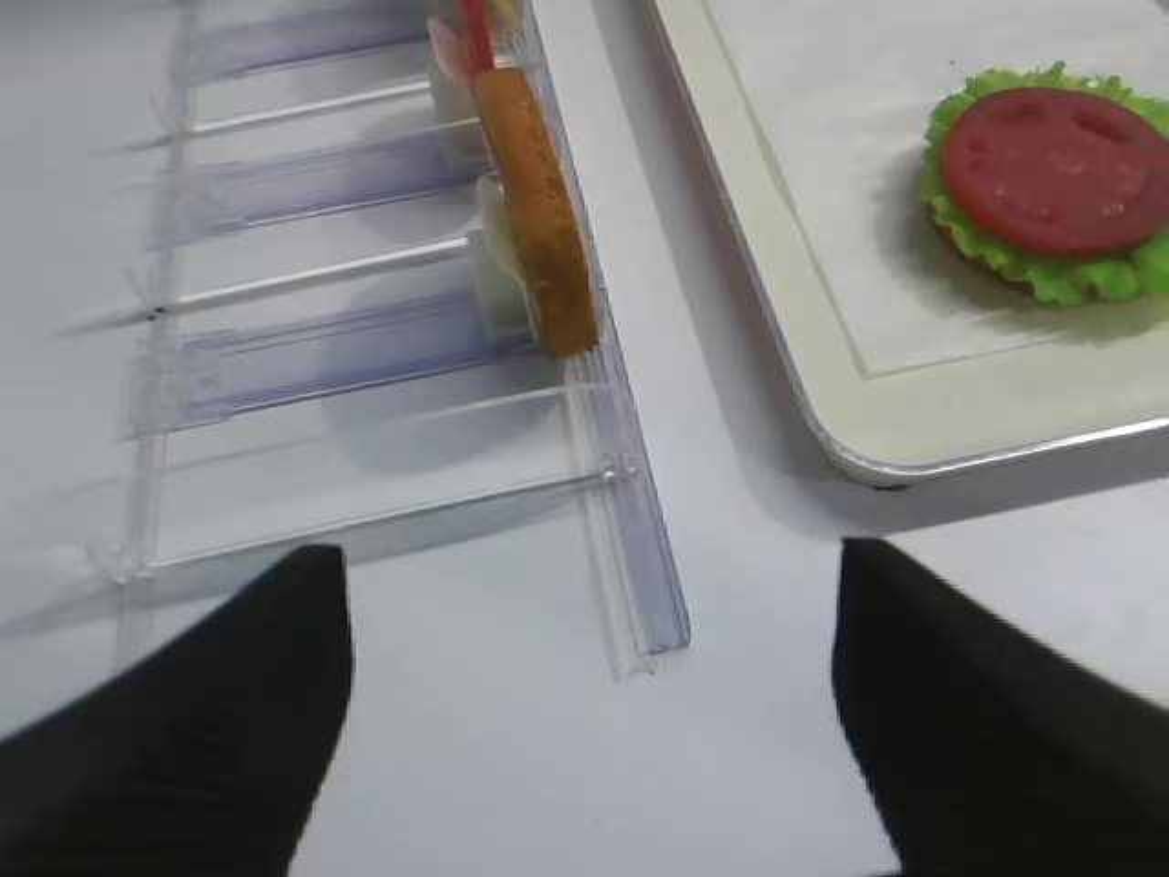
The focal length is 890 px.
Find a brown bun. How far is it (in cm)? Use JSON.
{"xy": [545, 229], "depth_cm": 26.3}
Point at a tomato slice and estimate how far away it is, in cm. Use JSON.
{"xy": [1056, 169], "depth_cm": 33.3}
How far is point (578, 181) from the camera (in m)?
0.394
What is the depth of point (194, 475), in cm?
32.6
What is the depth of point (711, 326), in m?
0.347
